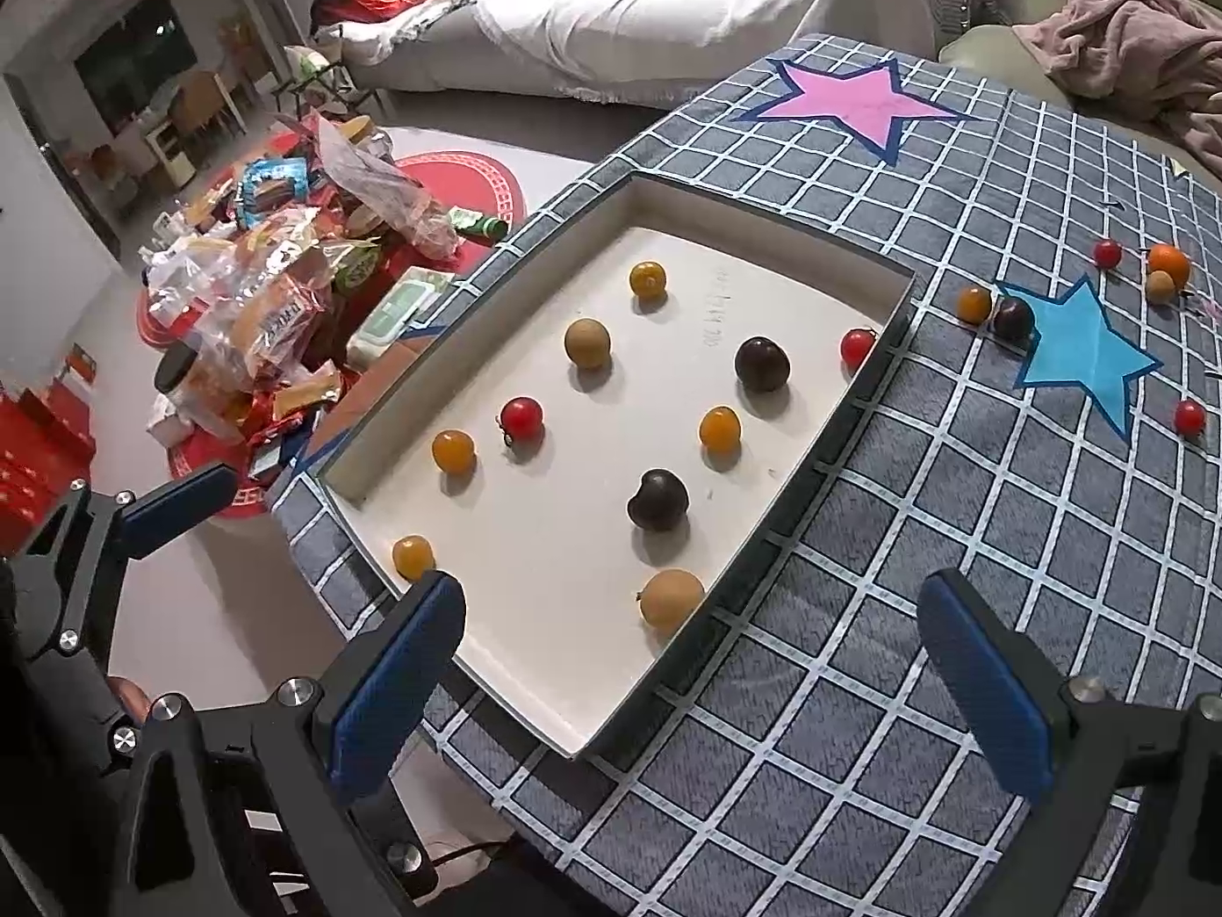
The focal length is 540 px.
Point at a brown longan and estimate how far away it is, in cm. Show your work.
Location: (670, 597)
Edge pixels: (645, 623), (694, 574)
Size in pixels = sqrt((694 - 645)^2 + (623 - 574)^2) = 69 px
Real size: about 2.8 cm
Distance = focal length * real size / size in pixels = 540 * 2.8 / 69 = 21.9 cm
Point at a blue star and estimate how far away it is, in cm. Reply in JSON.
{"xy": [1085, 350], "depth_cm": 27.1}
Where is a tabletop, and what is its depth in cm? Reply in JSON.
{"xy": [879, 701], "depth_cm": 19.7}
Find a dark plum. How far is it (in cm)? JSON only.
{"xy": [1012, 319], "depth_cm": 27.1}
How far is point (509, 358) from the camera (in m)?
0.313
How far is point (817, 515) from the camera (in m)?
0.243
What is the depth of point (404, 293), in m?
0.569
